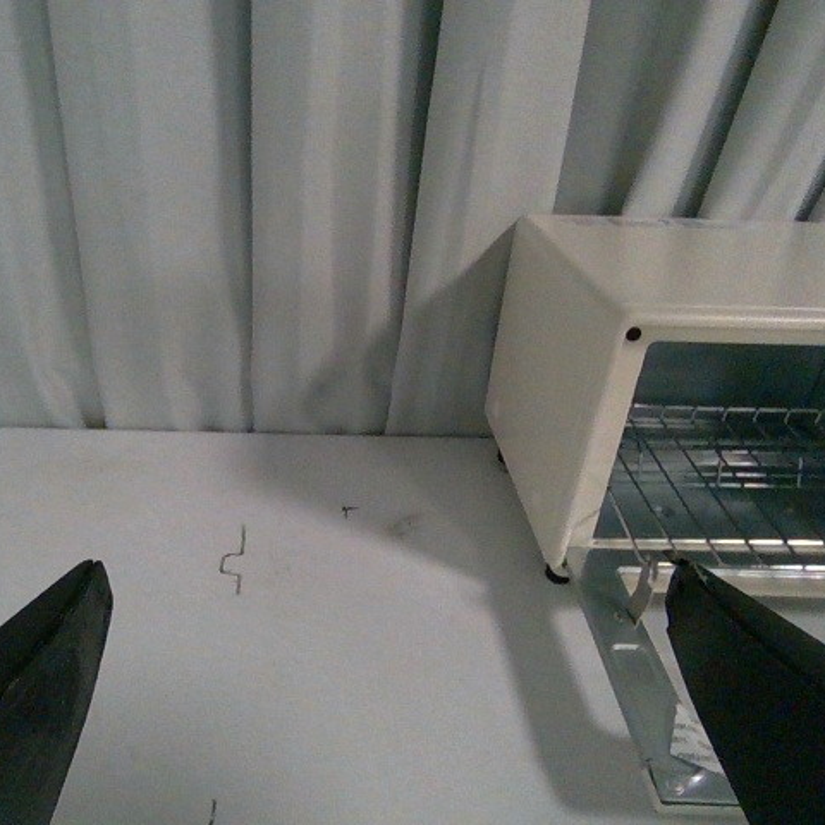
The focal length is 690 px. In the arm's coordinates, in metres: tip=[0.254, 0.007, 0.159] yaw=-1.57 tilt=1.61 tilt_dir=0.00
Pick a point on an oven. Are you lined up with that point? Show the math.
Oven: at (569, 378)
Going straight down, the gripper lands: below the picture
Gap right in the picture ~ 0.148 m
Gap up in the picture ~ 0.292 m
Picture right, in the arm's axes = (cos(yaw), sin(yaw)) = (cos(-1.57), sin(-1.57)) = (0.001, -1.000)
Picture up, in the arm's axes = (-sin(yaw), cos(yaw)) = (1.000, 0.001)
Move = gap right * picture right + gap up * picture up = 0.148 * (0.001, -1.000) + 0.292 * (1.000, 0.001) = (0.292, -0.148) m
Target = tip + move = (0.254, 0.007) + (0.292, -0.148) = (0.546, -0.141) m
Length of the move = sqrt(0.292**2 + (-0.148)**2) = 0.327 m
Lined up (within 0.02 m)? 0.327 >= 0.02, so no
